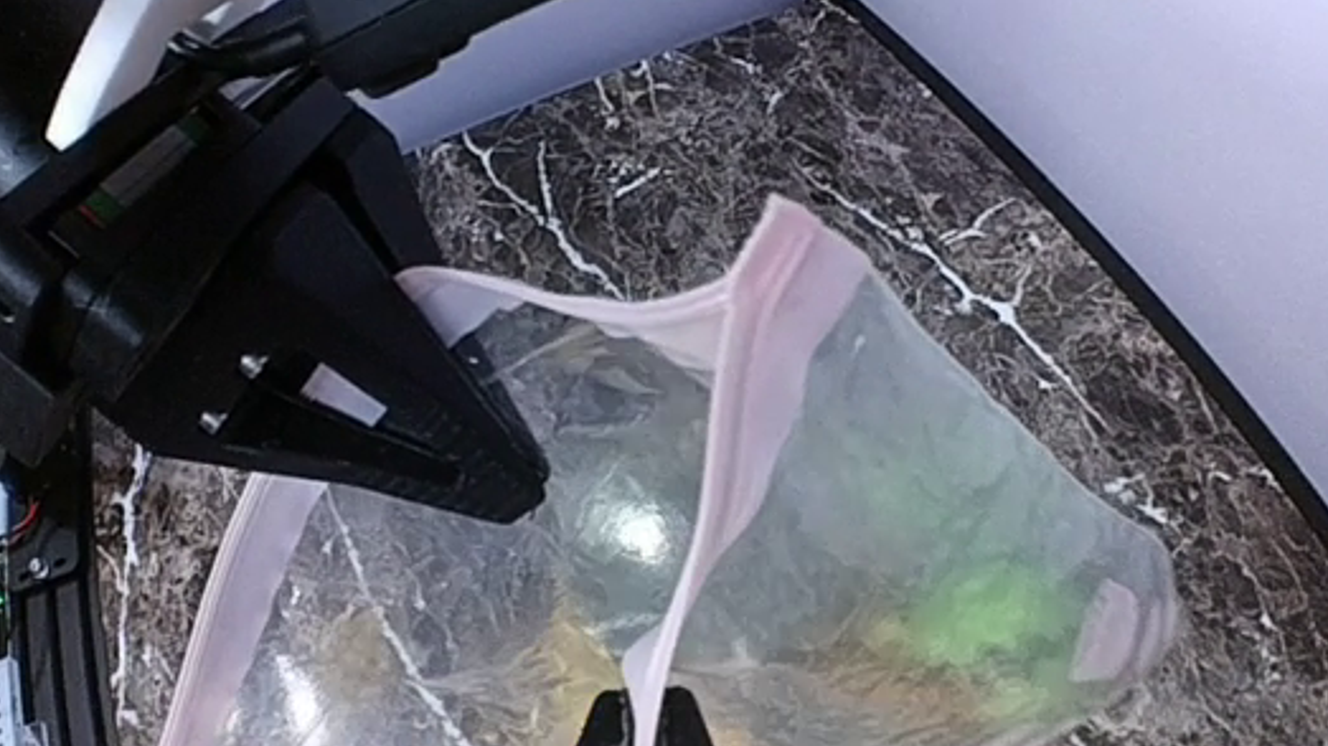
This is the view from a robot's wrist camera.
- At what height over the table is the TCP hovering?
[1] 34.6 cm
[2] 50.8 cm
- 1
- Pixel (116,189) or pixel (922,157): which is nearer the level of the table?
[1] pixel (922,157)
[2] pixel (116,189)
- 1
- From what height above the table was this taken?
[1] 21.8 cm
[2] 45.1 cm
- 2
